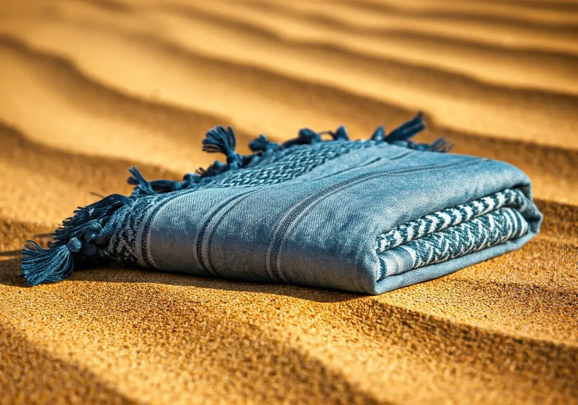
- Along whichever side is longest, how long is the blue scarf located at [305, 214]? No need to be exact.
- 350mm
- At what distance from the camera does the blue scarf located at [305, 214] appear? No need to be exact.
- 622mm
